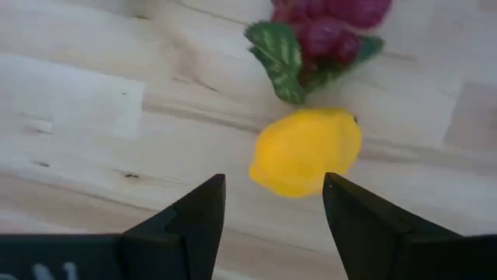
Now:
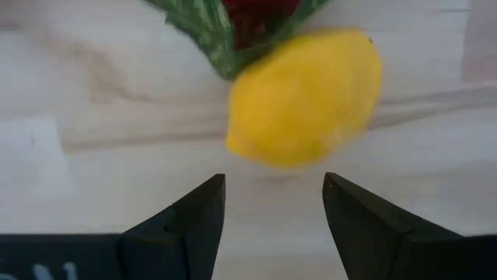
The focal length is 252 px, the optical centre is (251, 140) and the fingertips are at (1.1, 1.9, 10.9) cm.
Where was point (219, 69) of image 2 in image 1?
[277, 90]
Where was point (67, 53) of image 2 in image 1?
[169, 42]
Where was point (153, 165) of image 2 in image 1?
[203, 138]
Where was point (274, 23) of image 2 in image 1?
[324, 67]
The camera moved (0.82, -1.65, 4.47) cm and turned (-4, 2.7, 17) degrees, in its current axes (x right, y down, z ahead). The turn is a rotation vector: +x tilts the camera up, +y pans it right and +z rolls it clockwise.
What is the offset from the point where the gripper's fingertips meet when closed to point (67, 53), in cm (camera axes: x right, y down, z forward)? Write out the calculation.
In image 1: (169, 42)
Lens distortion: small
Without the rotation = (169, 42) rotated by (4, -2.7, -17) degrees = (124, 51)
Disparity in x = 124 − 67 = 57 px
Pixels from centre = 124 − 251 = -127 px
Depth = (focal length × move right − pixels from centre × move ahead) / disparity = (252 × 0.82 − (-127) × 4.47) / 57 = (206.64 − (-567.69)) / 57 = 774.33 / 57 = 13.6 cm
Right of the camera ≈ -10.2 cm
Down from the camera ≈ -4.8 cm
Offset = (right, down, depth) − fingertips = (-10.2, -4.8, 13.6) − (1.1, 1.9, 10.9) = (-11.3, -6.7, 2.7) cm
Between the fingers? no
